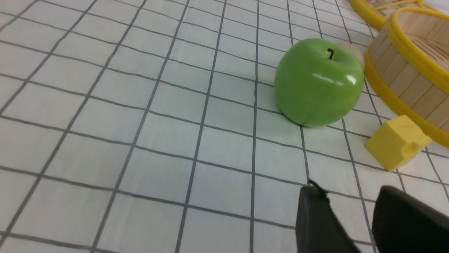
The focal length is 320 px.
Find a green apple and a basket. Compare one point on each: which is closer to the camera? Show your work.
Green apple: pixel (318, 79), depth ≈ 26.8 cm
Basket: pixel (407, 52), depth ≈ 34.0 cm
Depths: 26.8 < 34.0
Closer to the camera: green apple
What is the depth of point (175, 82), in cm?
30.3
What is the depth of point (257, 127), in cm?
29.3
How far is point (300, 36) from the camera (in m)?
0.438
